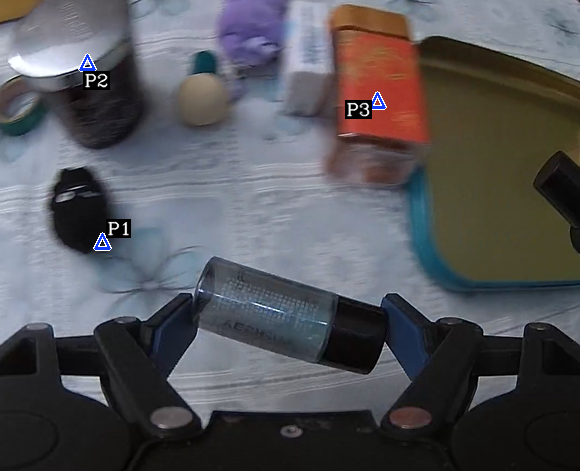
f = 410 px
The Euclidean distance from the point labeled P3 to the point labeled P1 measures 19 cm.
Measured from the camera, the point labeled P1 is 24 cm away.
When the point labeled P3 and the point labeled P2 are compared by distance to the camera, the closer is the point labeled P2.
